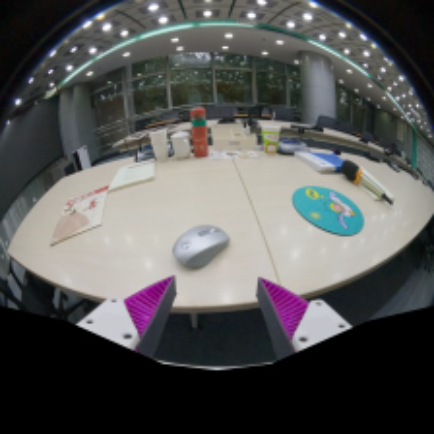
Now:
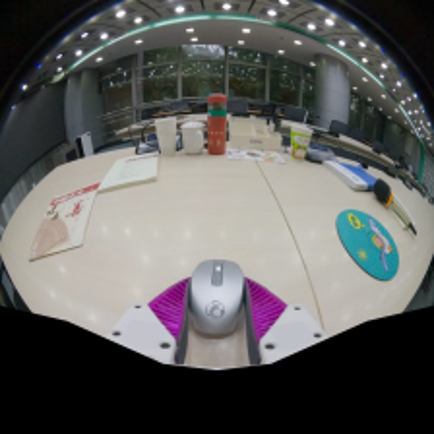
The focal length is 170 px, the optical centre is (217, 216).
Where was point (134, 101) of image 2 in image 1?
[126, 113]
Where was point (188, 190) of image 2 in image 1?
[178, 184]
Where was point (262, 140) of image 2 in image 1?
[240, 141]
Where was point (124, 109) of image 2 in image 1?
[117, 122]
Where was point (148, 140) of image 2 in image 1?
[144, 150]
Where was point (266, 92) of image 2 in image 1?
[253, 94]
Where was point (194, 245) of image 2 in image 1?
[181, 214]
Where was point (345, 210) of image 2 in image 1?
[305, 186]
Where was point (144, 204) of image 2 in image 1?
[146, 195]
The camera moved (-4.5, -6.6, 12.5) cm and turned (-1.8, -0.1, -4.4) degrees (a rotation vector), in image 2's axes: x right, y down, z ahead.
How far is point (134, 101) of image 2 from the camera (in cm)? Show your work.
In image 1: (126, 113)
Lens distortion: too large to triangulate
Estimated depth ≈ 362.4 cm
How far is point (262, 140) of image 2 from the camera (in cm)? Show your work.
In image 1: (240, 141)
Lens distortion: too large to triangulate
Estimated depth ≈ 63.4 cm
